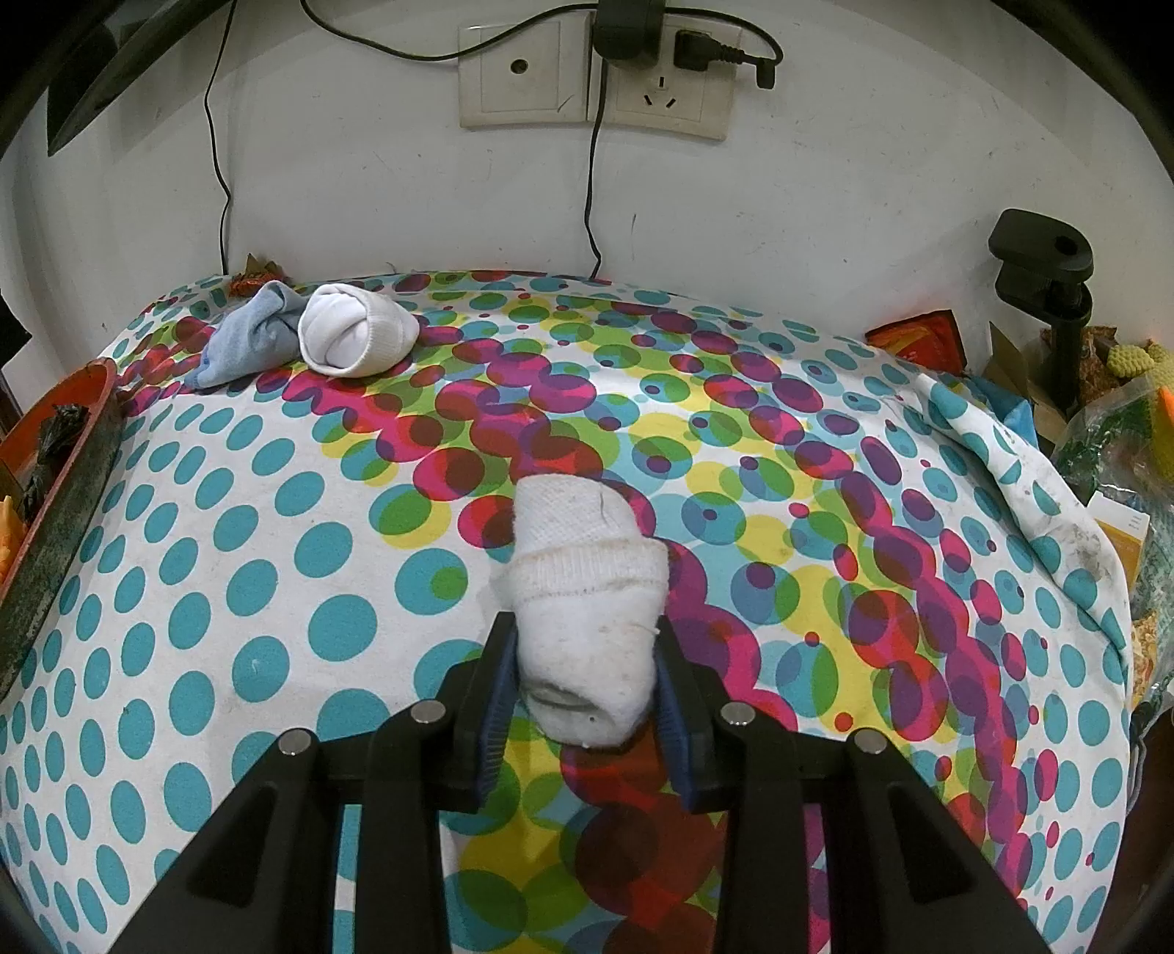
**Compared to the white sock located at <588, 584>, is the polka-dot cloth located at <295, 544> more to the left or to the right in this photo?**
left

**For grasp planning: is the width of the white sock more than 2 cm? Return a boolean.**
True

